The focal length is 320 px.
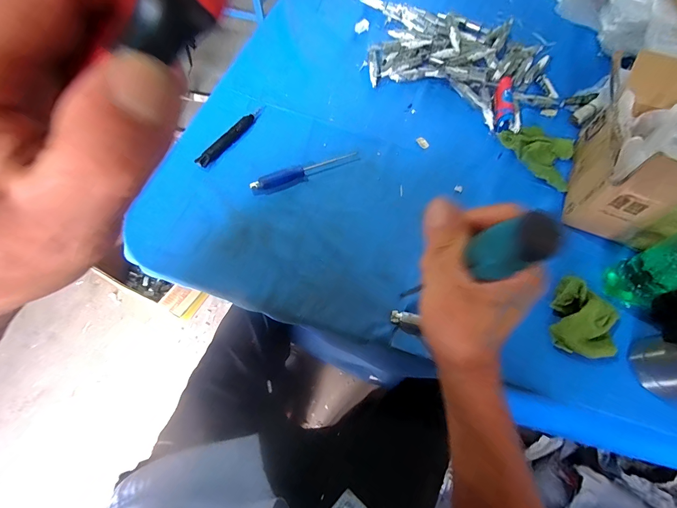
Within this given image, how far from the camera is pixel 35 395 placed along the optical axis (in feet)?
3.05

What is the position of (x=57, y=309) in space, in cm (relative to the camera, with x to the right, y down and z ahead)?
(-90.9, 17.8, 101.8)

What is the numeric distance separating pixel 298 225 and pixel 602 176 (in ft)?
1.45

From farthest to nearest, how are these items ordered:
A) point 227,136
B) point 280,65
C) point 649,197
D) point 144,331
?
1. point 144,331
2. point 280,65
3. point 227,136
4. point 649,197

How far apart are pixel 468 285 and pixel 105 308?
1219 millimetres

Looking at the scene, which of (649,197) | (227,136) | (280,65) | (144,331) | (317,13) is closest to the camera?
(649,197)

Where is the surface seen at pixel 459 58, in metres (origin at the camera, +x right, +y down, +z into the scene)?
(0.244, -0.397, 0.639)

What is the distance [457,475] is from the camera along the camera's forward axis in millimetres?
234

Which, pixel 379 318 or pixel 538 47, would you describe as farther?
pixel 538 47

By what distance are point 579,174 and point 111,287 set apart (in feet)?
4.30

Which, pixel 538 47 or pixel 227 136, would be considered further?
pixel 538 47

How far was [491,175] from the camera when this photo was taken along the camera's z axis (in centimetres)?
54.0

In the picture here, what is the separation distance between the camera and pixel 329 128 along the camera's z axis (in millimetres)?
577

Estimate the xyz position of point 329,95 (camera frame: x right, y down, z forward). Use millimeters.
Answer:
(-17, -310, 618)

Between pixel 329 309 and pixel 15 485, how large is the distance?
1.09 metres

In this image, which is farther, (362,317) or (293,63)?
(293,63)

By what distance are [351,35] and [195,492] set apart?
863 mm

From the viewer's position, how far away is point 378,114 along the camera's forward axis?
60.1 centimetres

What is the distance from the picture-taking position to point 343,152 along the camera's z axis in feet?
1.82

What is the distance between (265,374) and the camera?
0.77 m

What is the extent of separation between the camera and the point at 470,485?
8.89 inches

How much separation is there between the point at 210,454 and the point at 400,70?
0.75m

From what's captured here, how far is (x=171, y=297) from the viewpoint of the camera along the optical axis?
899 mm
